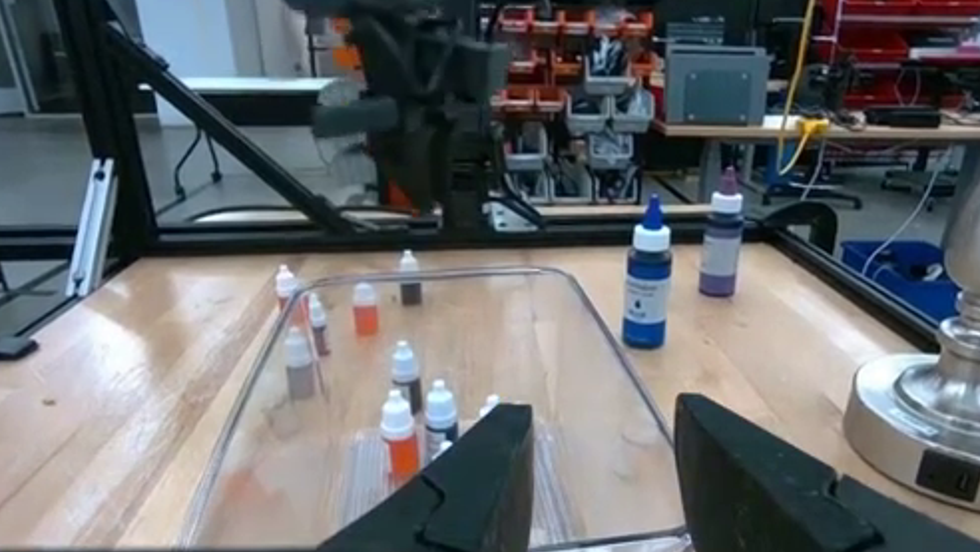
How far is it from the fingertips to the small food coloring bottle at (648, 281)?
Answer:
Roughly 38.5 cm.
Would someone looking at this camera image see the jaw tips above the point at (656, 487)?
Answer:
Yes.
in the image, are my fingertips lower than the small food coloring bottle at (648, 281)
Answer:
Yes.
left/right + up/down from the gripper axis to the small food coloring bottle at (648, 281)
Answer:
6.6 cm to the right and 9.7 cm down.
